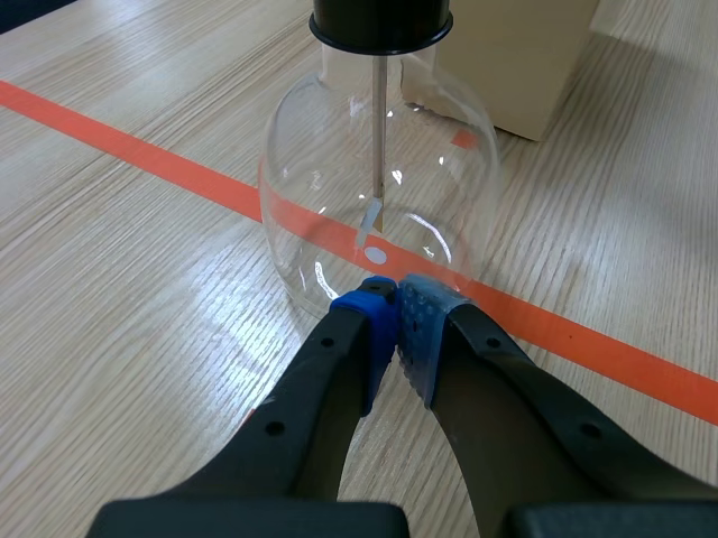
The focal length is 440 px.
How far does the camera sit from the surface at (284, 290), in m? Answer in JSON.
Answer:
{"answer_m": 0.21}
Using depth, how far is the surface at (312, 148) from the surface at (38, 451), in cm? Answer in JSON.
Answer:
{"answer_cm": 15}
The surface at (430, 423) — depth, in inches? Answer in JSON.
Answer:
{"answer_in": 7}
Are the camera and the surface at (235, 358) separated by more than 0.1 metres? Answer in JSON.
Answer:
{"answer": true}
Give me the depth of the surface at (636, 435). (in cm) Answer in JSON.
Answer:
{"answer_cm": 17}
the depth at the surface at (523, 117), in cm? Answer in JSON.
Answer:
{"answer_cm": 26}
